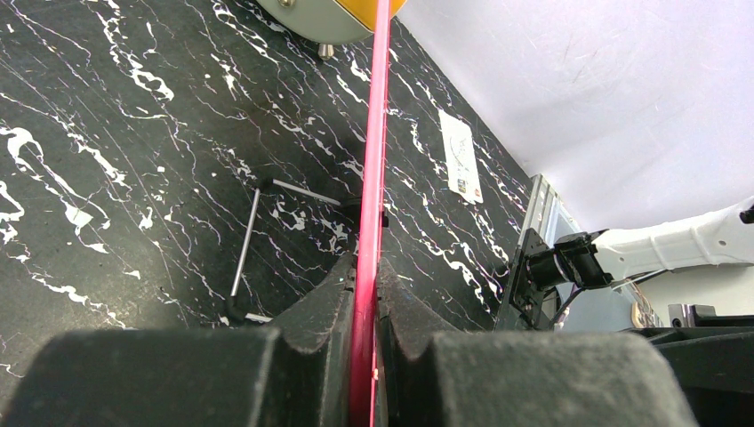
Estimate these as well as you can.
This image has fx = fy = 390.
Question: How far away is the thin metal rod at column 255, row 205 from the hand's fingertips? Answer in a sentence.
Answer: I'd put it at 280 mm.

